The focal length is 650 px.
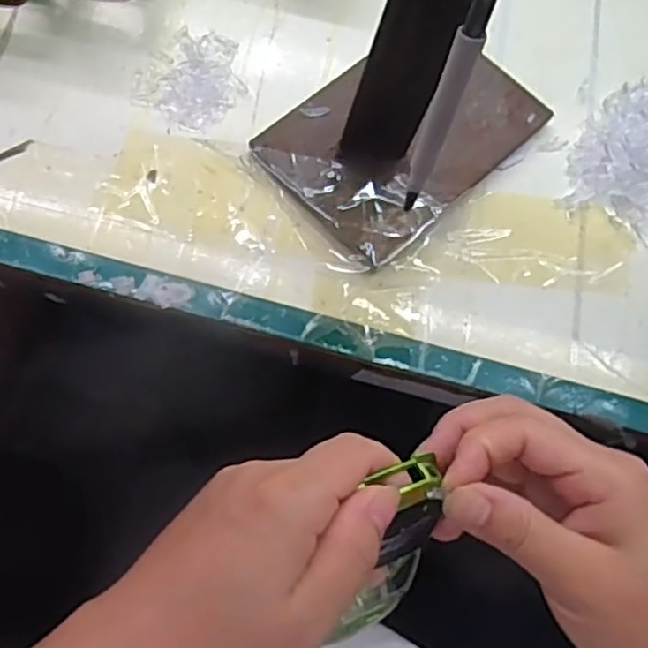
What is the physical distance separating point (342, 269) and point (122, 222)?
0.121 meters

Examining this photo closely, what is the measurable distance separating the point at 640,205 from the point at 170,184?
264 mm

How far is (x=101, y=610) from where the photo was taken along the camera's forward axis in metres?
0.222

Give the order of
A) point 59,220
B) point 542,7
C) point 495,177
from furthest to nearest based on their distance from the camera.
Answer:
point 542,7
point 495,177
point 59,220

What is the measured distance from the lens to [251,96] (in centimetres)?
37.3

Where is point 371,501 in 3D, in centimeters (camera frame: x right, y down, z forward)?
(1.5, 5.8, 22.9)

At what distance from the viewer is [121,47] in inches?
14.51

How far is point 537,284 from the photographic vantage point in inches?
14.41

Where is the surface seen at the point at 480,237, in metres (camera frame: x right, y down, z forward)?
(0.085, -0.049, 0.368)

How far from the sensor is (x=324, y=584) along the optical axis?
21.0cm

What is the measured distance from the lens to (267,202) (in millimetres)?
355

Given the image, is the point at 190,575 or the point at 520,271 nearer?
the point at 190,575

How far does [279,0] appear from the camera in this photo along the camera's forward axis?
39.6cm

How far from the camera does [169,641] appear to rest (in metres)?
0.204

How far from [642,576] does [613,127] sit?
0.263 m

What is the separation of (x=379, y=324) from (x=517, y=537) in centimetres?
12.8

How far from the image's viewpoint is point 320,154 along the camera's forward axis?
356 millimetres

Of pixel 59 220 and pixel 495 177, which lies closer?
pixel 59 220

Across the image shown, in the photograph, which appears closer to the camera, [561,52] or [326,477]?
[326,477]

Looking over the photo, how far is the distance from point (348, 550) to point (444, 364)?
0.147 meters

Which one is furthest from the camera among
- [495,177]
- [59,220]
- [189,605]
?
[495,177]

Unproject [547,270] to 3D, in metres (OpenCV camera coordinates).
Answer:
(0.120, -0.030, 0.368)

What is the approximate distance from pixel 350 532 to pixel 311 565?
1.6 cm
